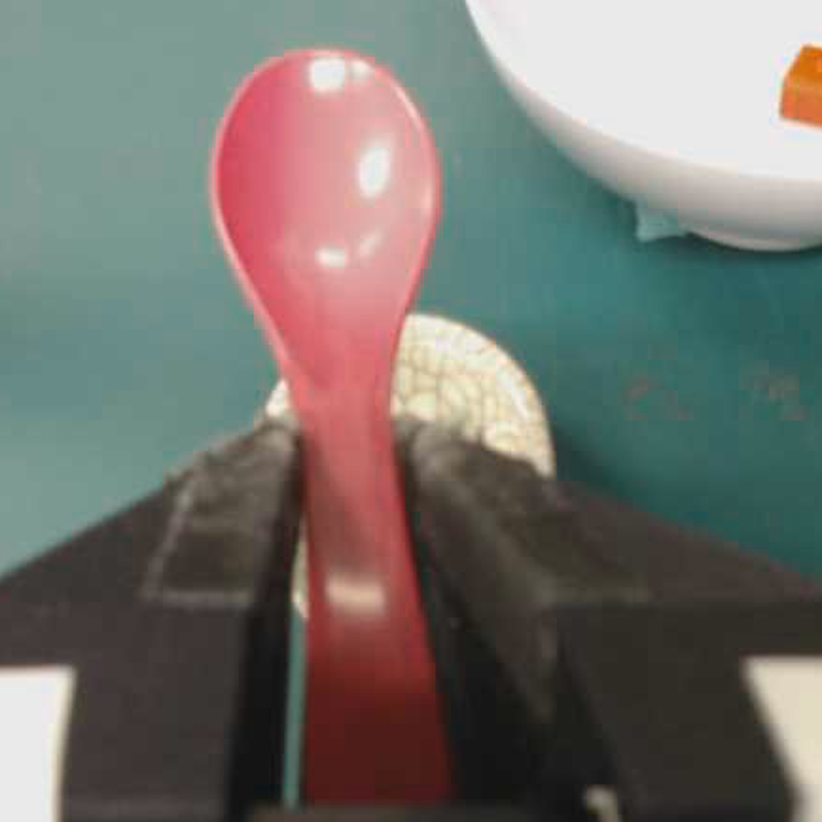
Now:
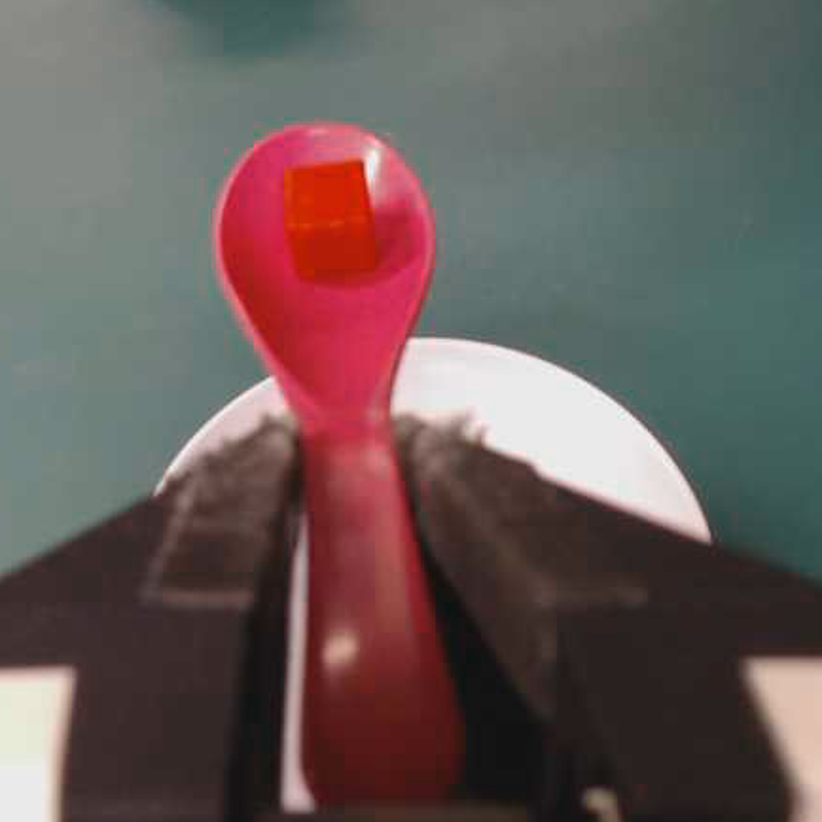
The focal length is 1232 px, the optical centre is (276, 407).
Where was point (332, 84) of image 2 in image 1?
out of view
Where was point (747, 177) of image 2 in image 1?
out of view
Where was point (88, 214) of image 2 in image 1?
out of view
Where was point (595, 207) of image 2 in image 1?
out of view
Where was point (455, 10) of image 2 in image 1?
out of view
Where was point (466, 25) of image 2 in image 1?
out of view
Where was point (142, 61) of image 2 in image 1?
out of view
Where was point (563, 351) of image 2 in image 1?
out of view
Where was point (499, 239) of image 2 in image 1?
out of view
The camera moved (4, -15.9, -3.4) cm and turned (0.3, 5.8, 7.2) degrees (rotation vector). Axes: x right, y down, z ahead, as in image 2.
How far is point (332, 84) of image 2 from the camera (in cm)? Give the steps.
In image 1: out of view, so can't triangulate
Depth: about 51.6 cm
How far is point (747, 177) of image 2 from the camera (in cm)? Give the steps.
In image 1: out of view, so can't triangulate
Depth: about 45.4 cm
